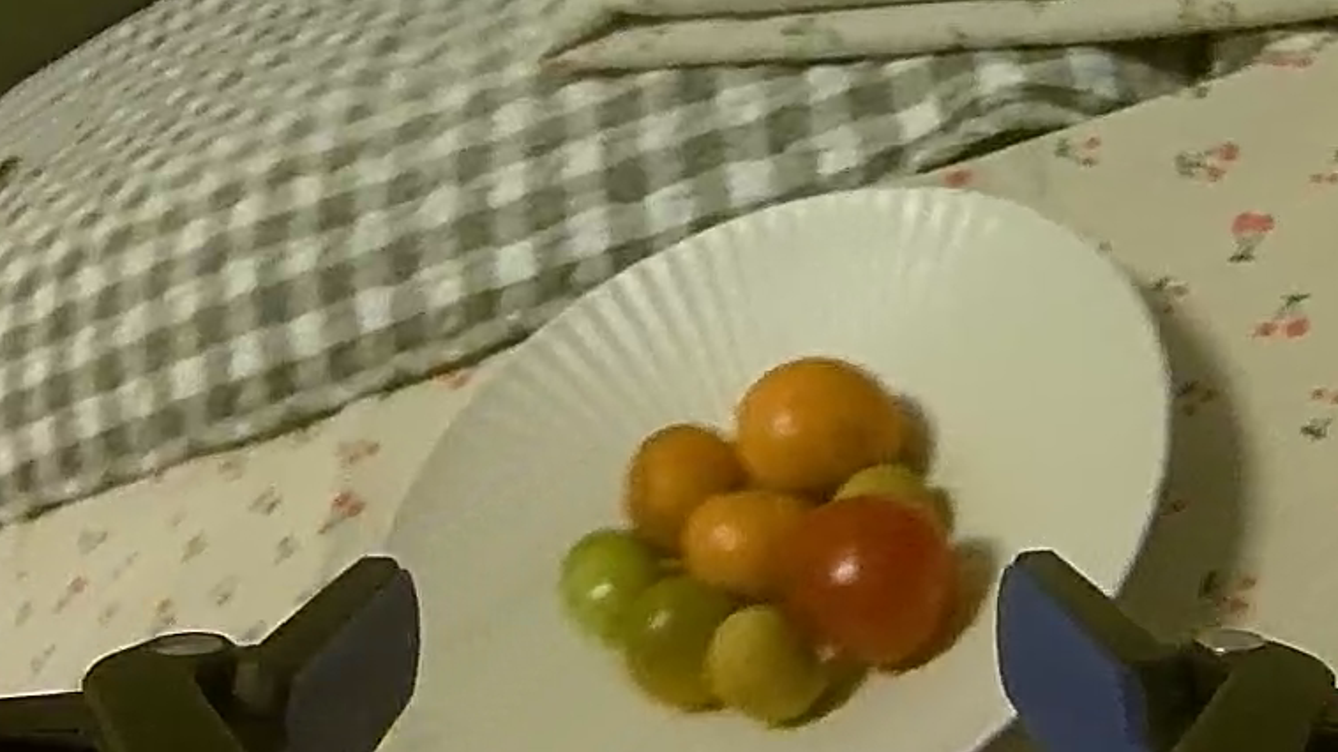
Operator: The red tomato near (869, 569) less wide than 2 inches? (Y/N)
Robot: Y.
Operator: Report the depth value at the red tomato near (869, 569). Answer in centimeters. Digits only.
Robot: 27
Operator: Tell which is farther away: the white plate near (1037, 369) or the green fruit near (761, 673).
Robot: white plate
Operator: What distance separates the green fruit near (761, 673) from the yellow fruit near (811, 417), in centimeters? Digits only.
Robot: 7
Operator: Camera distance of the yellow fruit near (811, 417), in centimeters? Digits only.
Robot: 32
